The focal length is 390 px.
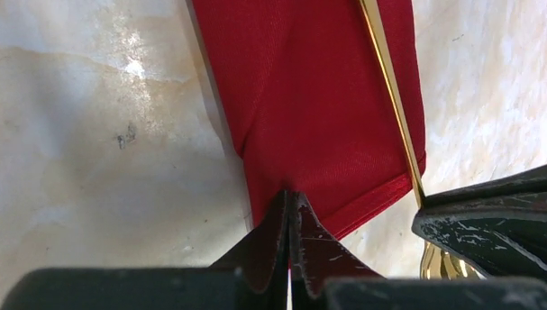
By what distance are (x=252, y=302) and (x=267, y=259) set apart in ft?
0.140

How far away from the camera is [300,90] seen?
0.140m

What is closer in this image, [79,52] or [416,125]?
[79,52]

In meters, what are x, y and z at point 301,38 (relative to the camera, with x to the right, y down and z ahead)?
(0.010, -0.041, 0.135)

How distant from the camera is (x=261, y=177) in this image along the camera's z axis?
139 millimetres

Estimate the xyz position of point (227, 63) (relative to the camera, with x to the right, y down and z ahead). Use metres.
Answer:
(-0.014, -0.028, 0.119)

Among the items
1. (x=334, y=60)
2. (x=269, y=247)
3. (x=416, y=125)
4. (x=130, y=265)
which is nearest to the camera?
(x=269, y=247)

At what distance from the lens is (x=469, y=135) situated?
259 millimetres

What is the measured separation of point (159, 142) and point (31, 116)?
3.3cm

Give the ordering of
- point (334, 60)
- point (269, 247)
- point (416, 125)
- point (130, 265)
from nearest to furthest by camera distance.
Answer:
point (269, 247), point (130, 265), point (334, 60), point (416, 125)

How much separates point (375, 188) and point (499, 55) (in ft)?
0.515

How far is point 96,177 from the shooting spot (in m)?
0.109

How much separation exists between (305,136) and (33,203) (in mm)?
88

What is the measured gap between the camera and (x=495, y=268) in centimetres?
15.3

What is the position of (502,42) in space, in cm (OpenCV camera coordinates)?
(15.2, -7.5, 25.0)

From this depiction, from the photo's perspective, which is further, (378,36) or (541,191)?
(378,36)

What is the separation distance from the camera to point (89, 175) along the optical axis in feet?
0.352

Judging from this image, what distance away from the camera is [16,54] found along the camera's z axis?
8.9 centimetres

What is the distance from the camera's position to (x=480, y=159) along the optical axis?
28.4 cm

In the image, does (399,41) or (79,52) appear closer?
(79,52)

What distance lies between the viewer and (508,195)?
143 millimetres

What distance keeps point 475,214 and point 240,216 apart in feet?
0.293

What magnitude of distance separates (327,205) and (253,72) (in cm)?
6.6
